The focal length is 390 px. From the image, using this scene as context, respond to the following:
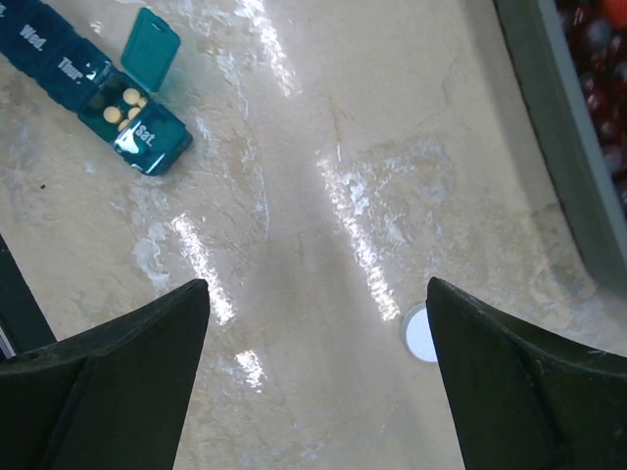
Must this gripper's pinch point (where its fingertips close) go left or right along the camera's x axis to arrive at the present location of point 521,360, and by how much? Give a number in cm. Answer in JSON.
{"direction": "right", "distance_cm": 4.3}

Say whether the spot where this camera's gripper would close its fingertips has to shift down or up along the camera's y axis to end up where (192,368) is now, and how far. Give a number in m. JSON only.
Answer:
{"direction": "down", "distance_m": 0.025}

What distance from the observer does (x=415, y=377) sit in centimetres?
27.3

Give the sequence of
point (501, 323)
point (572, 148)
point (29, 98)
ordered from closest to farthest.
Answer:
point (501, 323)
point (572, 148)
point (29, 98)

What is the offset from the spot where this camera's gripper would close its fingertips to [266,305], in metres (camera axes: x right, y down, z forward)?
(-0.036, 0.026, 0.114)

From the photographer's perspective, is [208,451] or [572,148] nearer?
[572,148]

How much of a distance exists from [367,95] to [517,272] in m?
0.164

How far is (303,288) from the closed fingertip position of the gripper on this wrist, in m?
0.117

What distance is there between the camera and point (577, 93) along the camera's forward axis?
0.206 metres

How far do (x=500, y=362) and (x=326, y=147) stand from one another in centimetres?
19.9

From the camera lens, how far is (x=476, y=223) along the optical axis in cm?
27.1

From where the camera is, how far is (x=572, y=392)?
63 millimetres

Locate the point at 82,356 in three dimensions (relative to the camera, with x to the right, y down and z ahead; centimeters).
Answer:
(-4.6, 2.2, 7.4)

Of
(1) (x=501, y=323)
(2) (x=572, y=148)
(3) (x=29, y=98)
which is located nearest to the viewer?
(1) (x=501, y=323)

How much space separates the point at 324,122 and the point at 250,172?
6.1 centimetres

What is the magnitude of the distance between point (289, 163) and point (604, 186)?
18.6 centimetres

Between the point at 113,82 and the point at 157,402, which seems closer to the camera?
the point at 157,402

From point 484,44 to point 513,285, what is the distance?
17.1 cm

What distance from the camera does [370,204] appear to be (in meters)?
0.265

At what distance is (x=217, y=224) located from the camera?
0.259 m

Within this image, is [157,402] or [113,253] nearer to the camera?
[157,402]

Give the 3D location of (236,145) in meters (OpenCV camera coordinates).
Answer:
(-0.057, -0.064, 0.257)

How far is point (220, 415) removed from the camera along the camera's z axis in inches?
10.45

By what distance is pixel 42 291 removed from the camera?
0.832ft

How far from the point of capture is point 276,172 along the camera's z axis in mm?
260

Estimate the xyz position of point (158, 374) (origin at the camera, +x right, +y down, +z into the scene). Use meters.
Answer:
(-0.044, 0.036, 0.102)

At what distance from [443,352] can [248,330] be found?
164 millimetres
